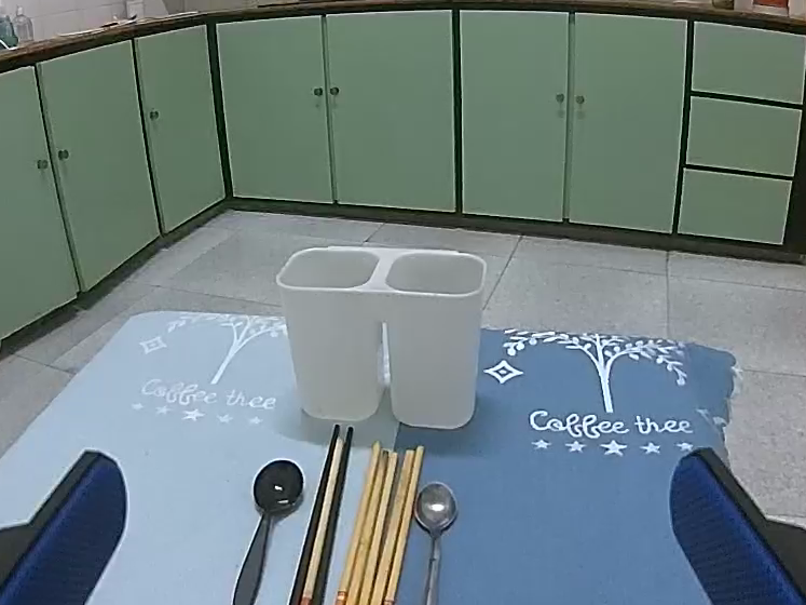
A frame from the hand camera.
Prompt: A horizontal scan of the image sees the black spoon located at <279, 482> before the metal spoon located at <436, 506>. At which edge, right or left, does the scan finish?
Response: Right

Prompt: Tapping the metal spoon located at <436, 506> on its right side as the camera sees it: will that move the metal spoon located at <436, 506> away from the black spoon located at <279, 482>?
Response: No

